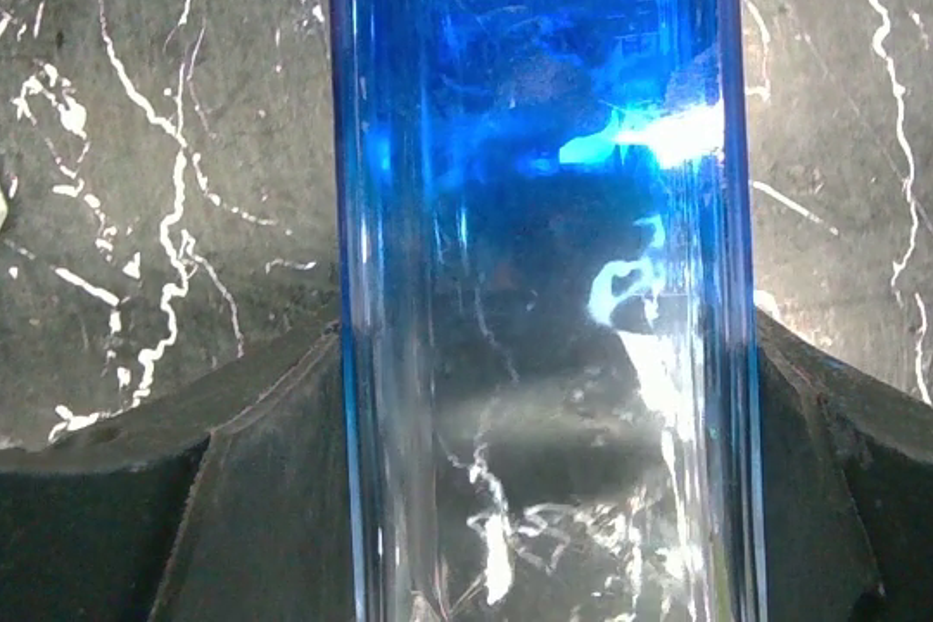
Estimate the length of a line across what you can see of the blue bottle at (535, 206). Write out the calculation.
Physical size ≈ 5.7 cm
Edges: (341, 213), (746, 200)
Apparent size = sqrt((746 - 341)^2 + (213 - 200)^2) = 405 px
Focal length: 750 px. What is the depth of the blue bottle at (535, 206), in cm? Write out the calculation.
Depth = focal length * physical size / apparent size = 750 * 5.7 / 405 = 10.6 cm
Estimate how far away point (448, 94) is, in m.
0.10
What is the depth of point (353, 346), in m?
0.11
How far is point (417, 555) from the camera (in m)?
0.10
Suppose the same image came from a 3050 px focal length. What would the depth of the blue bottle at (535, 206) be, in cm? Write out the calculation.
Depth = focal length * physical size / apparent size = 3050 * 5.7 / 405 = 42.9 cm
